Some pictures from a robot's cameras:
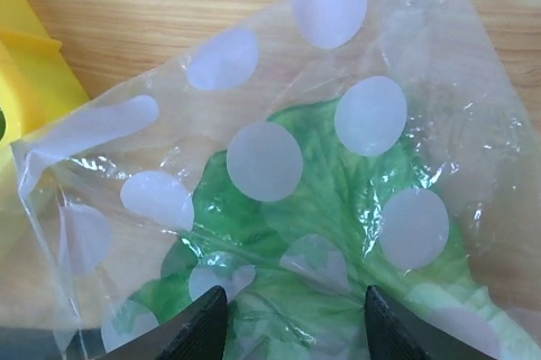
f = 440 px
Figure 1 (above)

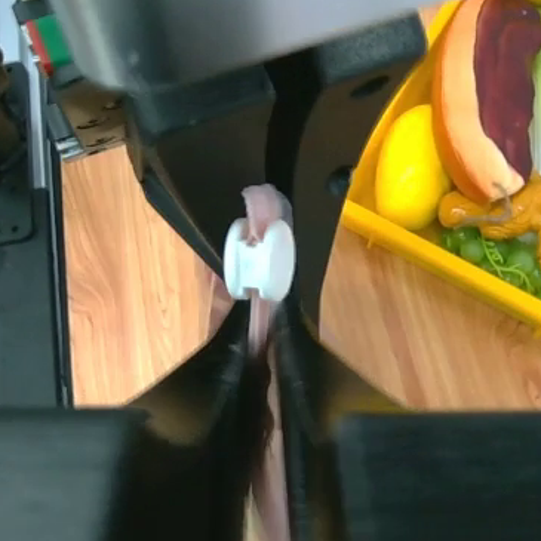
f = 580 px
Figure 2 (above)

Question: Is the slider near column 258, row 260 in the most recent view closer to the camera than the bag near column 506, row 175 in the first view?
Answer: Yes.

